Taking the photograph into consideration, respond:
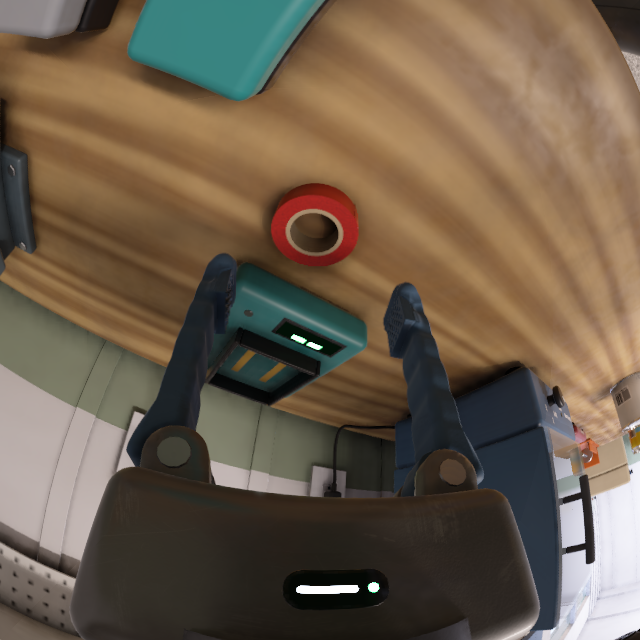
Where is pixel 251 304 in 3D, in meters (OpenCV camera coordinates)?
(-0.056, -0.013, 0.237)

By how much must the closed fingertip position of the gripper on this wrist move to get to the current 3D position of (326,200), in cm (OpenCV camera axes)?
(0.8, -6.1, 0.6)

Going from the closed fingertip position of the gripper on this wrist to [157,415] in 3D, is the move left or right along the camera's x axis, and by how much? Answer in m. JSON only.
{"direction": "left", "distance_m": 0.043}

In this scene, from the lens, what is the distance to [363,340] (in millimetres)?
275

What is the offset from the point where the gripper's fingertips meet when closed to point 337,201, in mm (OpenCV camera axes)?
(15, -60, 6)

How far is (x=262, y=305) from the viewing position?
0.778 feet

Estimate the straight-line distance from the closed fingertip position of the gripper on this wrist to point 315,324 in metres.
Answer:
0.081

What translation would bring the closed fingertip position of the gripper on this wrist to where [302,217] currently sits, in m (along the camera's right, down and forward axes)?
(-0.009, -0.061, 0.039)

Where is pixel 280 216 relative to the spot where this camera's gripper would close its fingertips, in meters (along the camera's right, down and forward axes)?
(-0.023, -0.054, 0.018)

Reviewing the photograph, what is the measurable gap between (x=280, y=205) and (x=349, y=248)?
59 millimetres

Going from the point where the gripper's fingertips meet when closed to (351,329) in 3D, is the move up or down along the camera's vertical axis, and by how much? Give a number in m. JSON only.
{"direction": "down", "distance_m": 0.025}

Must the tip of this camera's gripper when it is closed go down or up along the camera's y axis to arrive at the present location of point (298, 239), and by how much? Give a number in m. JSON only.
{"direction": "up", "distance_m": 0.044}

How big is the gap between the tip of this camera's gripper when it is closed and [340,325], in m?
0.094

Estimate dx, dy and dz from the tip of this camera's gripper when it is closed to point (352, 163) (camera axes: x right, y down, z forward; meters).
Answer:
(0.025, -0.087, 0.002)

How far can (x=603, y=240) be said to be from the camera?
18.2cm

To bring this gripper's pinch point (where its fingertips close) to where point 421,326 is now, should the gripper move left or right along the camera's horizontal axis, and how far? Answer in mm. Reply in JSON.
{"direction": "right", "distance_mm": 55}

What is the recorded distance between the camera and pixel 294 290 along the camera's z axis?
0.833ft

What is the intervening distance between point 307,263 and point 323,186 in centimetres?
6.2

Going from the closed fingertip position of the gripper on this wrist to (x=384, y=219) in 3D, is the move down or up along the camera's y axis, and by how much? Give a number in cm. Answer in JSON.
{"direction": "up", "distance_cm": 5.8}

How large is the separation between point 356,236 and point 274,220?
5.9 centimetres
